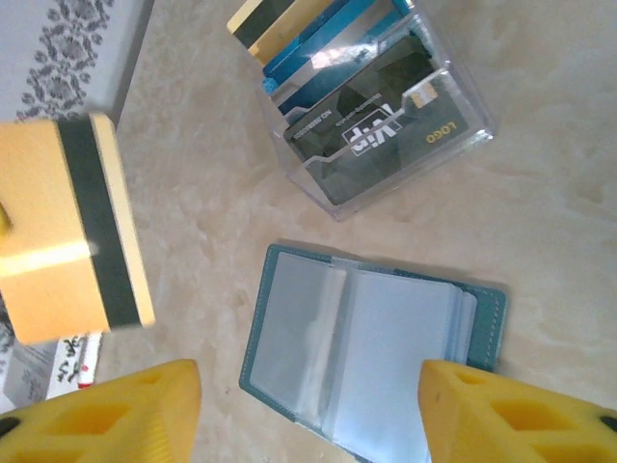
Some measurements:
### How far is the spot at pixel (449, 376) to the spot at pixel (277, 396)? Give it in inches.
About 7.5 in.

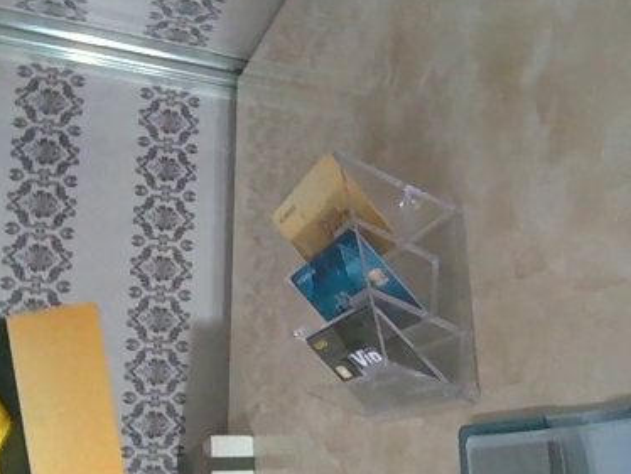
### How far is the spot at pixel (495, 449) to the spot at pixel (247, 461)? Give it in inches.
About 15.0 in.

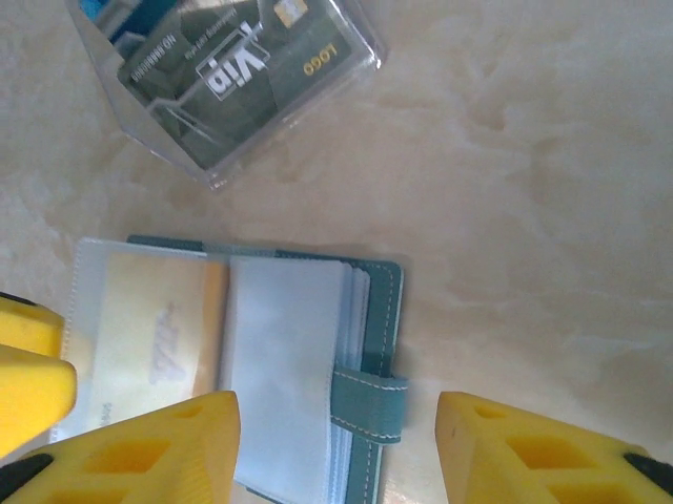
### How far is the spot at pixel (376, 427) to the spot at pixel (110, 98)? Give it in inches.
About 6.8 in.

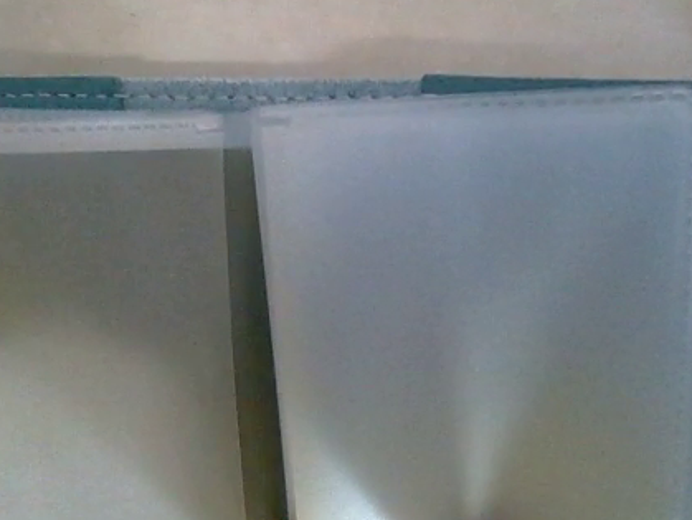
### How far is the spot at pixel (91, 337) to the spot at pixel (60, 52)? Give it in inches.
About 1.7 in.

